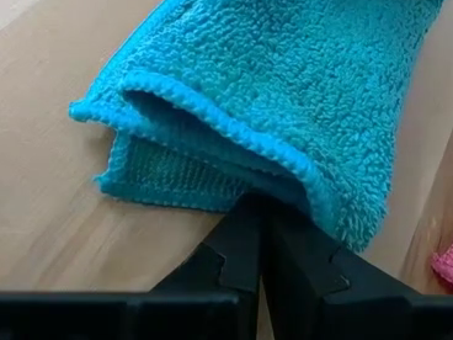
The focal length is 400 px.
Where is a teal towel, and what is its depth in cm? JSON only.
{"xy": [246, 93], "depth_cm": 9.4}
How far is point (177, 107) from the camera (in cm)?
9.4
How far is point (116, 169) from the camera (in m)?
0.10
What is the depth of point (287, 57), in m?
0.10
